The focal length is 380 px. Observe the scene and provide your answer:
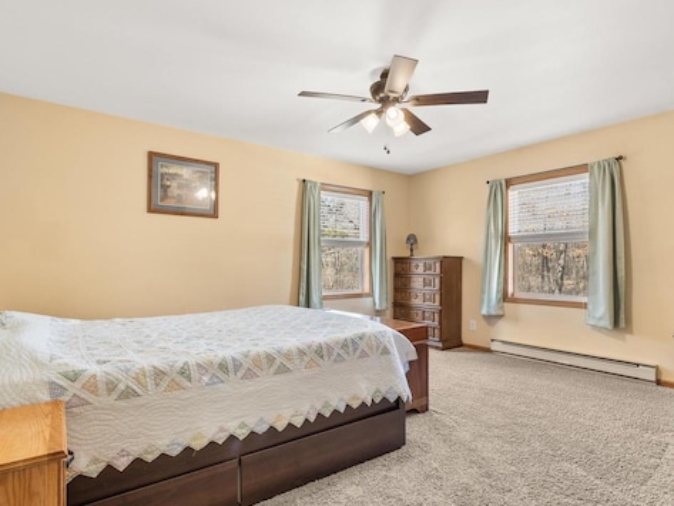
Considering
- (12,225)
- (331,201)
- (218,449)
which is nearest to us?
(218,449)

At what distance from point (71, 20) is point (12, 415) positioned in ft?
7.07

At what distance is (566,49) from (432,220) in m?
3.18

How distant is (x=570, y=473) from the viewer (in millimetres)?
2021

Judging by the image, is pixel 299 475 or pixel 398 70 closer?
pixel 299 475

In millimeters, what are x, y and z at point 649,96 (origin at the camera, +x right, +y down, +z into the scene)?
(2553, -1277, 3232)

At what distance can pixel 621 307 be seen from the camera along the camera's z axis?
372cm

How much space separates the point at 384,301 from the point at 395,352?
300 centimetres

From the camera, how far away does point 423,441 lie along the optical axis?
2.37m

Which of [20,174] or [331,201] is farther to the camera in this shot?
[331,201]

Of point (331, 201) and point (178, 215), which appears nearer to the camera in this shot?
point (178, 215)

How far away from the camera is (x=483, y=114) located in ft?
11.6

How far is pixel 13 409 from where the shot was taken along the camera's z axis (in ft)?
3.66

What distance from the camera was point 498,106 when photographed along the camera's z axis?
3.35 m

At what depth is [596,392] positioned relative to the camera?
3.29 m

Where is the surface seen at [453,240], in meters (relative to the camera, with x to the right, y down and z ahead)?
(1.61, -0.17, 5.29)

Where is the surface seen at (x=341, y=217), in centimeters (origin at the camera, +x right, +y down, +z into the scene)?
(5, -48, 519)

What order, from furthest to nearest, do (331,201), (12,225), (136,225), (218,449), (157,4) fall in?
1. (331,201)
2. (136,225)
3. (12,225)
4. (157,4)
5. (218,449)

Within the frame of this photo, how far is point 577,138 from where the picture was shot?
4134mm

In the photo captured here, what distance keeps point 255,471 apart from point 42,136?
3173 mm

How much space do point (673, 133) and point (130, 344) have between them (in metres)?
4.67

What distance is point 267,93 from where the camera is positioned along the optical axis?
3052 mm

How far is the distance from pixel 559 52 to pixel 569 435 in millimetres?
2483
